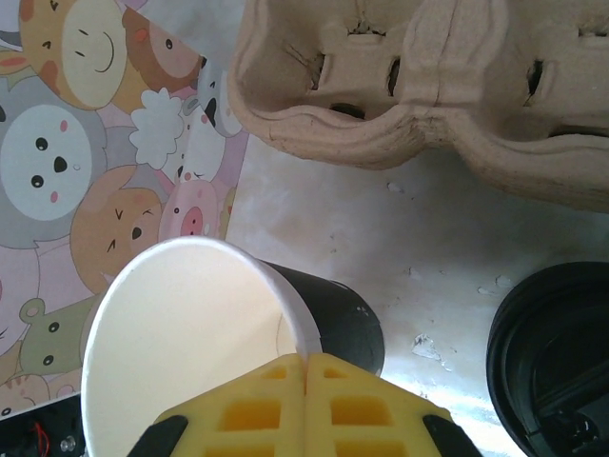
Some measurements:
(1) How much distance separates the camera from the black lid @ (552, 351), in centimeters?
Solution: 13.7 centimetres.
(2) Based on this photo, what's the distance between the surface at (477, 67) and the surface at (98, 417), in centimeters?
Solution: 19.0 centimetres.
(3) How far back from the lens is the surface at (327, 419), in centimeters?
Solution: 6.3 centimetres.
